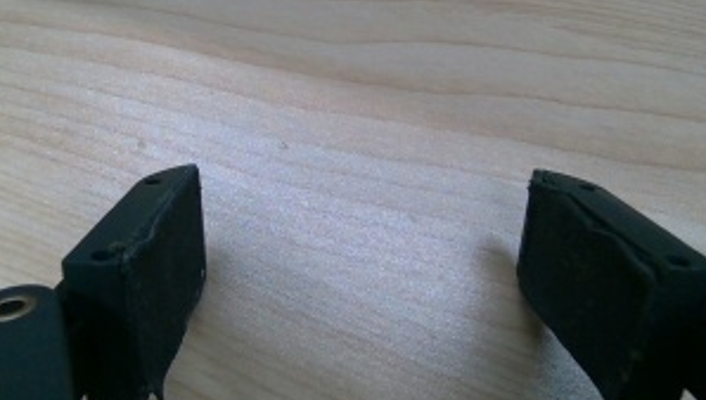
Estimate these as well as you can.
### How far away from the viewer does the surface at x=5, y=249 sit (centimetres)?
10.3

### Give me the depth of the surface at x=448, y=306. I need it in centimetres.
10.4

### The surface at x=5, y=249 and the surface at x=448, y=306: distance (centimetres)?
9.2

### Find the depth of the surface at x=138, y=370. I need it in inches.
2.5

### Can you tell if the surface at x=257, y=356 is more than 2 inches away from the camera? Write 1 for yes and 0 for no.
1

